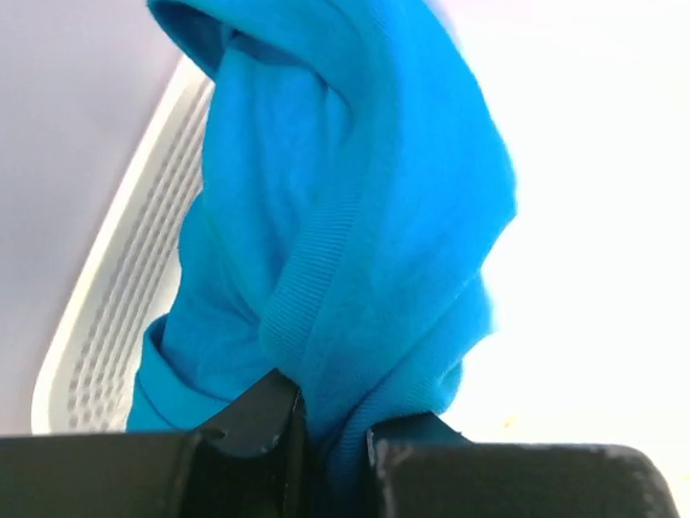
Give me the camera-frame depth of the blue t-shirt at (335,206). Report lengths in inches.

Approx. 3.7 in

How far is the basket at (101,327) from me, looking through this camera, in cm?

Approx. 31.1 cm

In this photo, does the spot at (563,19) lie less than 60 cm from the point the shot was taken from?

Yes

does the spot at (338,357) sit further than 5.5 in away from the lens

No

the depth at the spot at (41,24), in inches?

Approx. 8.3 in

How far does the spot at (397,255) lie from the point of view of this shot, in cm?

Approx. 8.7 cm

